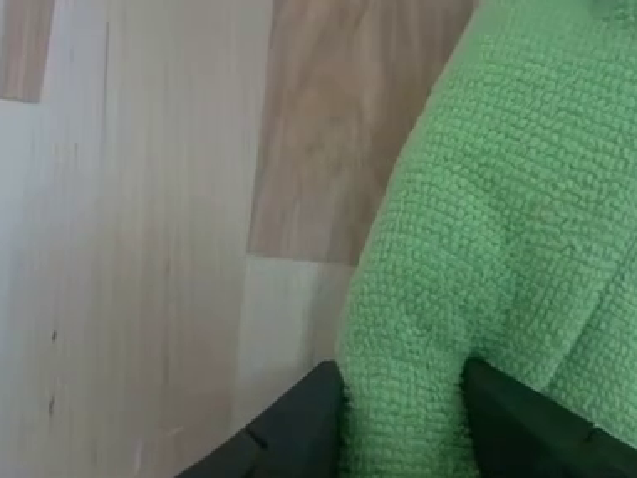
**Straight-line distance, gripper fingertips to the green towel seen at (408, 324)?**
2.0 cm.

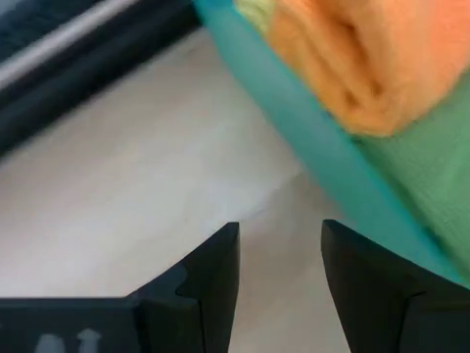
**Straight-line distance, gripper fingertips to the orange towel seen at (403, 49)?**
6.9 cm.

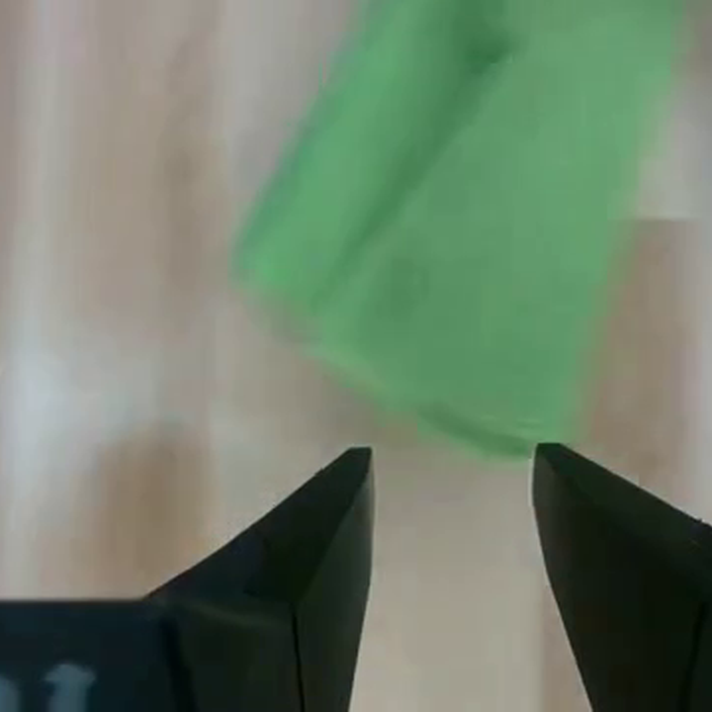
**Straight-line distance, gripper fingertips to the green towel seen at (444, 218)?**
8.2 cm.

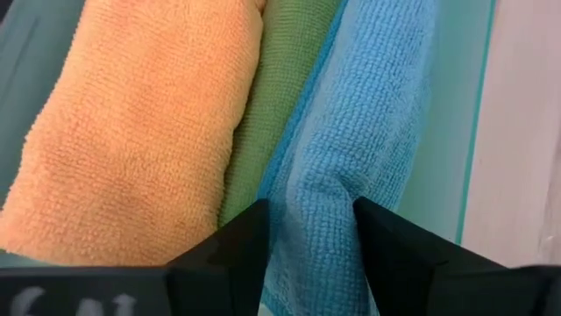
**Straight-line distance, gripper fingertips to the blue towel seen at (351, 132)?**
3.4 cm.

